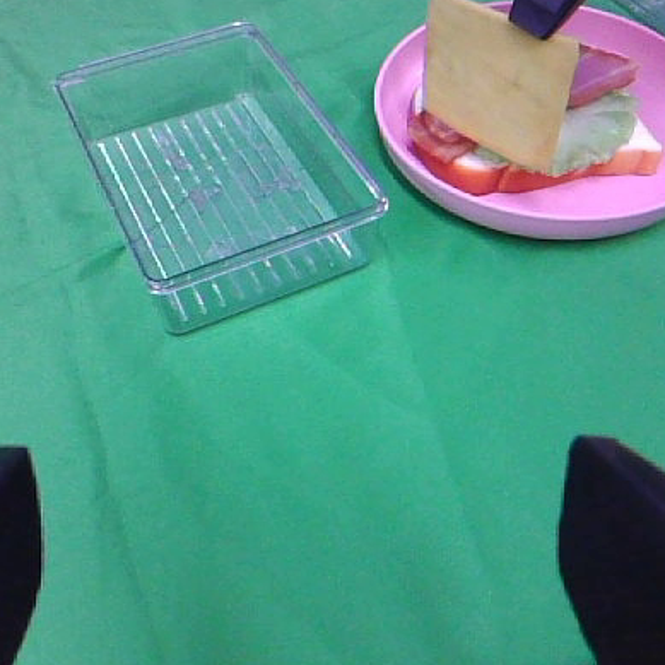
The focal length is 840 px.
Operator: Find the true width of the cheese near x=496, y=81.
A) 0.17 m B) 0.09 m
Robot: B)
Operator: Find the depth of the cheese near x=496, y=81.
A) 1.62 m B) 0.86 m C) 0.46 m
Robot: C)
